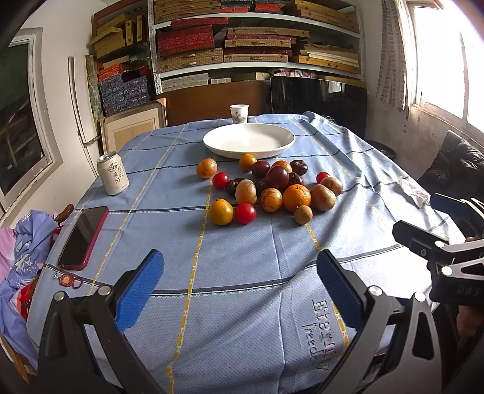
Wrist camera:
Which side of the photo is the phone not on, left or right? Right.
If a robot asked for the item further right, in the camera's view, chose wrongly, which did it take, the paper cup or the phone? The phone.
